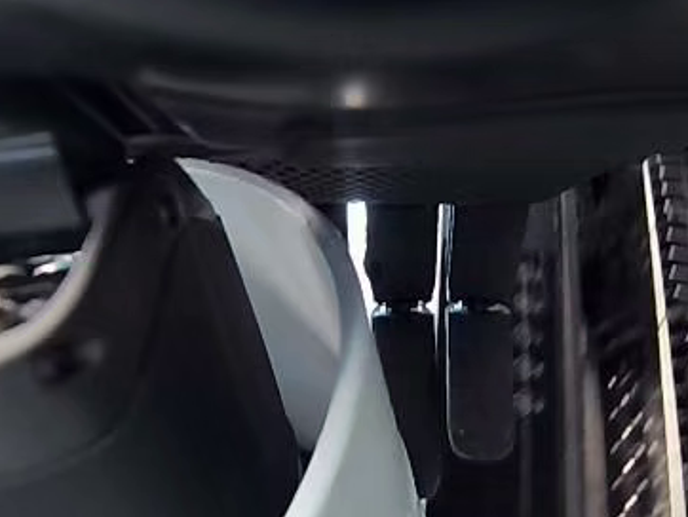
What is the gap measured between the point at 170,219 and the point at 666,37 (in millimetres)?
53

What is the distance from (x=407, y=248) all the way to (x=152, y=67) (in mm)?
86

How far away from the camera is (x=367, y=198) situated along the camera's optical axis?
0.09 metres

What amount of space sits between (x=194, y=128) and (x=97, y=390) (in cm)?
2.9

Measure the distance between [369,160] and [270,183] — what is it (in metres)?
0.03

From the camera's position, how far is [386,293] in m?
0.14

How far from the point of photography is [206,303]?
0.216ft

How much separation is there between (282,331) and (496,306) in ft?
0.18

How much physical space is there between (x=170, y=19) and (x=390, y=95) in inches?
0.90

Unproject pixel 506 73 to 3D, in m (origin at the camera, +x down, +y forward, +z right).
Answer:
(-0.019, 0.059, 0.017)

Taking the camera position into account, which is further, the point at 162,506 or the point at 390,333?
the point at 390,333

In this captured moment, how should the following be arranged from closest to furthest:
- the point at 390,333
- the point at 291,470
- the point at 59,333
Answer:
the point at 59,333 < the point at 291,470 < the point at 390,333

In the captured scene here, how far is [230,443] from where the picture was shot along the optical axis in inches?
2.66

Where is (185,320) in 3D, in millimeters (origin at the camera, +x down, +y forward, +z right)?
(7, 63, -17)

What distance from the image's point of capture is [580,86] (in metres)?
0.06

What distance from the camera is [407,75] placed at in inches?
2.37

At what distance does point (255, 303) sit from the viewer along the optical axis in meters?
0.12

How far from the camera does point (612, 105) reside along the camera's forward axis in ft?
0.20

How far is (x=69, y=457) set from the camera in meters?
0.06

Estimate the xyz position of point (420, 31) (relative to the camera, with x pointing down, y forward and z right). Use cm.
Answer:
(-2.2, 5.6, 0.8)

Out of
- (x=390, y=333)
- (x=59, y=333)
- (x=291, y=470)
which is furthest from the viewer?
(x=390, y=333)

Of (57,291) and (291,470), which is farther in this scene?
(291,470)
